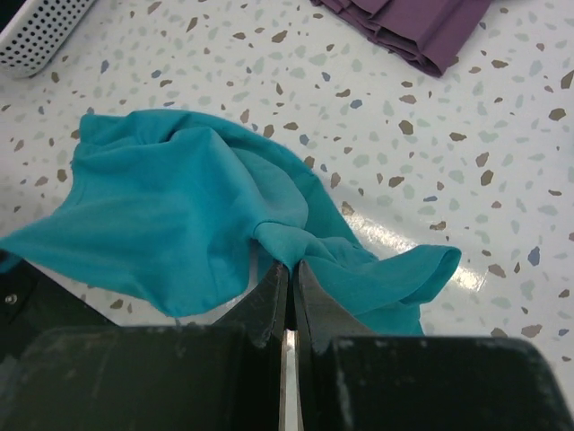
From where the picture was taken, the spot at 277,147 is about 0.44 m away.
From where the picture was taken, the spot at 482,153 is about 0.42 m away.
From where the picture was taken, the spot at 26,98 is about 0.54 m away.
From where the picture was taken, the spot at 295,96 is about 0.47 m away.
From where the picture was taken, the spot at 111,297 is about 0.47 m away.
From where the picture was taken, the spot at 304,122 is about 0.46 m away.
